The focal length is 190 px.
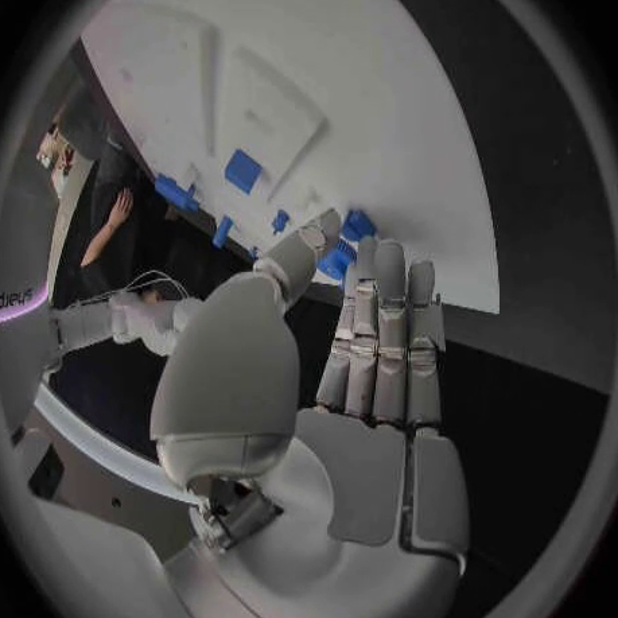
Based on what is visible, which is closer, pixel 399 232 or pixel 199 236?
pixel 399 232

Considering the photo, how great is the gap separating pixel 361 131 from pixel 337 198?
51 millimetres

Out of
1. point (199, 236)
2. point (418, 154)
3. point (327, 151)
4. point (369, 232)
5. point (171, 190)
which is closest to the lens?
point (418, 154)

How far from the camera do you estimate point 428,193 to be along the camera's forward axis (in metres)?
0.074

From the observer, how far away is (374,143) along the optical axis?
0.227 ft

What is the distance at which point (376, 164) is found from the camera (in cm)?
7.9

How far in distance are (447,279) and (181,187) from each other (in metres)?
0.334

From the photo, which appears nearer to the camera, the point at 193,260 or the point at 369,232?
the point at 369,232

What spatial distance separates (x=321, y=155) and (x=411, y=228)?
0.221 feet

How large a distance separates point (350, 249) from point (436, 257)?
0.077 m

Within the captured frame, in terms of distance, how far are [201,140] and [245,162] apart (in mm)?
51

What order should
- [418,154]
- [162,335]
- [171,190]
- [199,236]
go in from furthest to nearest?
[199,236]
[162,335]
[171,190]
[418,154]

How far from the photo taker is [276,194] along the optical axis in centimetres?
15.1

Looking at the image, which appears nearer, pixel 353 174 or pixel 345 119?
pixel 345 119

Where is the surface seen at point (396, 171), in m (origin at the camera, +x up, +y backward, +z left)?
(0.056, -0.076, -0.045)

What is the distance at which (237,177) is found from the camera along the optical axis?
10.5 cm

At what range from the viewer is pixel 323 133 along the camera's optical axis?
78 millimetres

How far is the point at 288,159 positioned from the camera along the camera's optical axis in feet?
0.312

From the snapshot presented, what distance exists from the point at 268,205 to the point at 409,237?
0.138m

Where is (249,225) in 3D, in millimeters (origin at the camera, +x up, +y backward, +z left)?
(92, -233, 82)

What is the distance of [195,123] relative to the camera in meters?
0.089

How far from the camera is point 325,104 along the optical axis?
63mm

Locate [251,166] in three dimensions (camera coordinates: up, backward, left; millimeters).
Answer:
(79, -107, 40)
